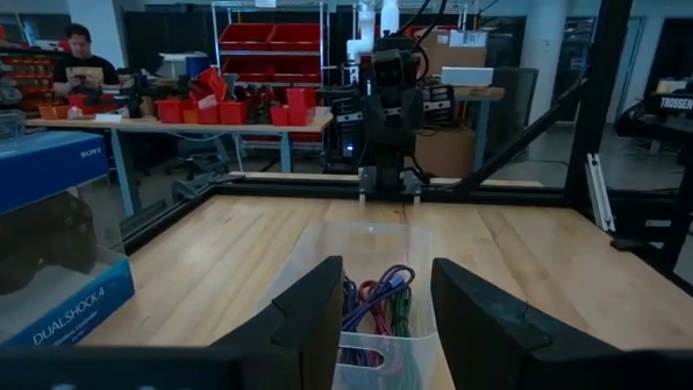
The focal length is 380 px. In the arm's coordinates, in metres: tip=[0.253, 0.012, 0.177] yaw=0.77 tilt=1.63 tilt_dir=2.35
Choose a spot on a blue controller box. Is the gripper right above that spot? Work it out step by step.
Blue controller box: pixel (58, 275)
Spot straight below the gripper: below the image
Gap right in the image ≈ -0.288 m
Gap up in the image ≈ 0.211 m
Image right, in the arm's axes = (cos(yaw), sin(yaw)) = (cos(0.77), sin(0.77)) = (0.718, 0.696)
Image up, in the arm's axes = (-sin(yaw), cos(yaw)) = (-0.696, 0.718)
Move = gap right · image right + gap up · image up = -0.288 · (0.718, 0.696) + 0.211 · (-0.696, 0.718) = (-0.354, -0.049) m
New position = tip + move = (0.253, 0.012) + (-0.354, -0.049) = (-0.101, -0.037) m
Distance to move = √((-0.354)² + (-0.049)²) = 0.357 m
Lined up (within 0.02 m)? 0.357 ≥ 0.02, so no
